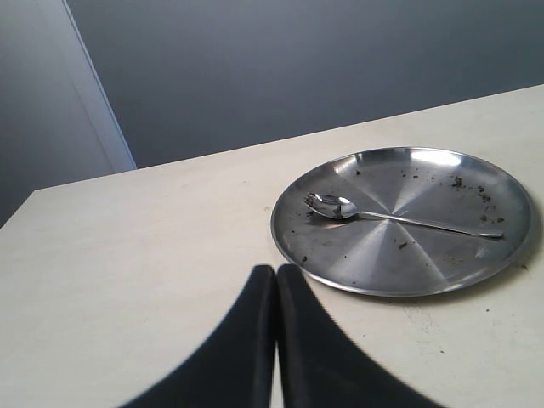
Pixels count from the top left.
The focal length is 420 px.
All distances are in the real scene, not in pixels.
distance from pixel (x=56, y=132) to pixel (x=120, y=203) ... 0.544 m
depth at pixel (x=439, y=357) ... 0.314 m
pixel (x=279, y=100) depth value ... 1.072 m
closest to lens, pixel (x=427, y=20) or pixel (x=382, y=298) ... pixel (x=382, y=298)
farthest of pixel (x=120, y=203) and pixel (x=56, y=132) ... pixel (x=56, y=132)
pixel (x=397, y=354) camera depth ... 0.323 m
